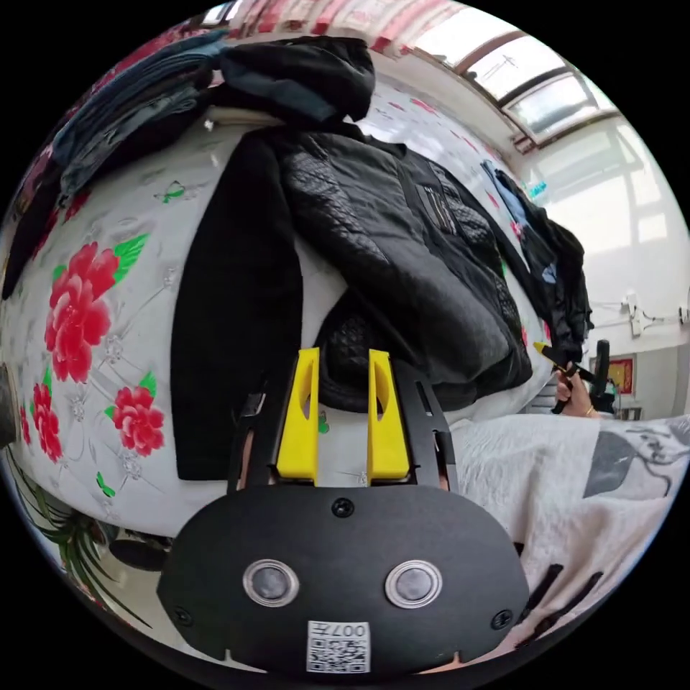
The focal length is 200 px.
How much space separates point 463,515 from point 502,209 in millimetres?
970

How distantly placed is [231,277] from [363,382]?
185 mm

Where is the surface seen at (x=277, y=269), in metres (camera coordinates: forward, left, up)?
(0.214, 0.080, 0.093)

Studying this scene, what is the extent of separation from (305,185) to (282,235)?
0.240ft

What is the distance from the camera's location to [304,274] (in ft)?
0.748

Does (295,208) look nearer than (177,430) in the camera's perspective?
No

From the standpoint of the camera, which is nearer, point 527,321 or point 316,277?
point 316,277

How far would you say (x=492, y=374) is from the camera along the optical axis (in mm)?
299

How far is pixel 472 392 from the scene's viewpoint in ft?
0.912

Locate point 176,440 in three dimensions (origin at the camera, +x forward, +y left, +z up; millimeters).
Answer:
(150, 176, -93)

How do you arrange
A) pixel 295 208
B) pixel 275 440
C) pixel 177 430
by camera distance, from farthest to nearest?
pixel 295 208 → pixel 177 430 → pixel 275 440

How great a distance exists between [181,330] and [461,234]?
489 mm

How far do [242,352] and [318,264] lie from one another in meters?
0.137

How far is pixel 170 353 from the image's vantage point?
162 millimetres

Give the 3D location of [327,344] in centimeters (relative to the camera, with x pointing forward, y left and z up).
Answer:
(20.7, 2.1, 0.7)

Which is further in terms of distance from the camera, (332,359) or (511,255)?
(511,255)

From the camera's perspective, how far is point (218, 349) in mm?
182

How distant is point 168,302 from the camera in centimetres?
16.5

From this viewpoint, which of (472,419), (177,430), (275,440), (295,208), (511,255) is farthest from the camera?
(511,255)

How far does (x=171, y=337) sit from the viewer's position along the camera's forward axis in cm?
16.4

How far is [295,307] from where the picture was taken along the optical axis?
216mm

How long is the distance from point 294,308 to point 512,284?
1.836ft

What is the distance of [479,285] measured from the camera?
0.320 metres
